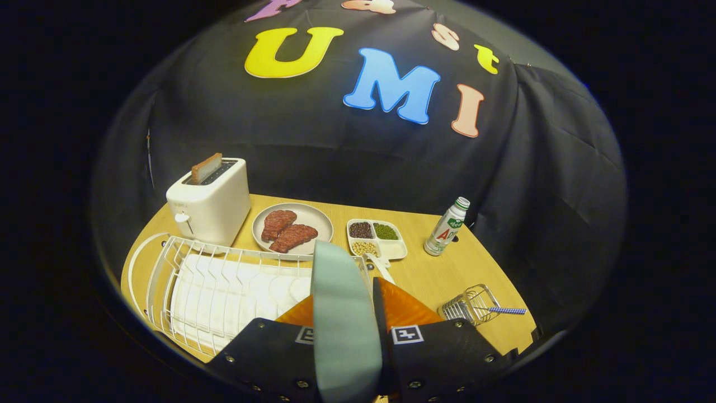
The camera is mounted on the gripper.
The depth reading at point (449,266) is 46.6 centimeters.
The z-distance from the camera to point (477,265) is 48.9 centimeters.
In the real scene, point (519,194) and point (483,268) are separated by 53.3 centimeters, point to point.
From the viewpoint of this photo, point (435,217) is 73.7 centimeters away.
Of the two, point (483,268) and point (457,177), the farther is point (457,177).
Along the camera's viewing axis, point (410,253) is 49.6 centimeters out.
